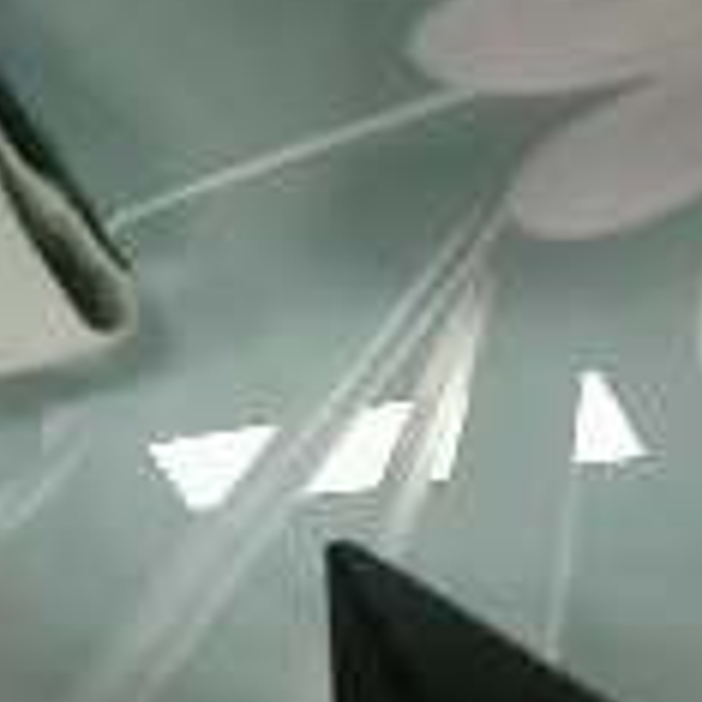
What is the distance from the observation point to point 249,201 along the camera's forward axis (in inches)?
7.82

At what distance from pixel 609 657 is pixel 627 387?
0.058m

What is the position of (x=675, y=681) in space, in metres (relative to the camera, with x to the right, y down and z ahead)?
(0.049, 0.051, 0.223)

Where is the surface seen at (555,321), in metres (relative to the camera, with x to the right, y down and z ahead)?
(0.027, -0.004, 0.188)

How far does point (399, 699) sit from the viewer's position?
0.535 feet

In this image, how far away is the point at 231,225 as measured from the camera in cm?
20.4

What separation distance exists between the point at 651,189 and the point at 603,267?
1.4cm

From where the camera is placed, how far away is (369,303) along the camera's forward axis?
20.1 cm

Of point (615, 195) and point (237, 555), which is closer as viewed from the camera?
point (615, 195)

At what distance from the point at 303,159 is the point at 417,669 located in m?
0.071

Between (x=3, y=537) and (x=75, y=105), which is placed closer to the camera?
(x=75, y=105)

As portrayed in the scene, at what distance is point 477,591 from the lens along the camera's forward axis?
0.231m

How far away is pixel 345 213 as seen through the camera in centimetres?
19.2

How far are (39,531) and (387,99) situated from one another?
148mm

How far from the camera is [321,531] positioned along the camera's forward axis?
0.241 meters

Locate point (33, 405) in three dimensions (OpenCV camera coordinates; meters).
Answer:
(-0.060, 0.010, 0.257)

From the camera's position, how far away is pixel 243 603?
26.8cm

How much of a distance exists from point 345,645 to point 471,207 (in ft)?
0.197

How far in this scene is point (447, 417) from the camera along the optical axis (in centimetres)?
20.9

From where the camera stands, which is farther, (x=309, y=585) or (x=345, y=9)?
(x=309, y=585)

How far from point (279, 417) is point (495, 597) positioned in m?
0.045
